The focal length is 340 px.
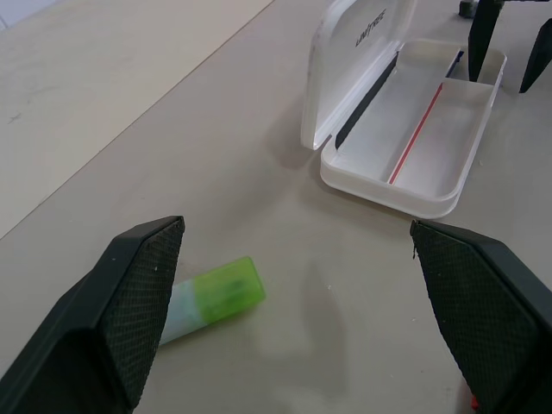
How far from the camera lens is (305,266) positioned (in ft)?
0.66

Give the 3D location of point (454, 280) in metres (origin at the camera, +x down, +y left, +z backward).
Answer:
(0.017, -0.042, -0.079)

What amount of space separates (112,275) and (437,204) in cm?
18.1

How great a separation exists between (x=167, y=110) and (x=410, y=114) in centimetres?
22.7

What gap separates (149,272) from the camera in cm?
7.5

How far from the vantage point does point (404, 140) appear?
0.25 meters

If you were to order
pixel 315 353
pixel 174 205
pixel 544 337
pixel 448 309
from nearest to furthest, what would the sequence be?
pixel 544 337 → pixel 448 309 → pixel 315 353 → pixel 174 205

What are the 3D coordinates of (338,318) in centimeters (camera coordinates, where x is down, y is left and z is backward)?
(5.8, -3.3, -17.8)

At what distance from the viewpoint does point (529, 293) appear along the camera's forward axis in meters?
0.06

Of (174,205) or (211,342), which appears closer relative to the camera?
(211,342)

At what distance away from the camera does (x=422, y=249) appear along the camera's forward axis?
97mm

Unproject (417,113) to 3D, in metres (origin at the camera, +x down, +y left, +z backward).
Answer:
(-0.076, -0.114, -0.270)

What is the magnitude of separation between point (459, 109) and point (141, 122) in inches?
11.21

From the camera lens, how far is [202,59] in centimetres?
39.5

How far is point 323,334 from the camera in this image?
0.17m

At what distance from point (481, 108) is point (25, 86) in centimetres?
50.4

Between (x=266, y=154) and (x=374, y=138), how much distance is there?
8.4 centimetres

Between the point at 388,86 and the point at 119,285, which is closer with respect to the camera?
the point at 119,285

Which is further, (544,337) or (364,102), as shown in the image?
(364,102)

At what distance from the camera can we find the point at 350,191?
21.9 centimetres

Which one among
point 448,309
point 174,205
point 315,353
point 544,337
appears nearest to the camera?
point 544,337

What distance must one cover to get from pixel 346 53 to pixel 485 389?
0.639 feet

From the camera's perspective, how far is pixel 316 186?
9.54 inches
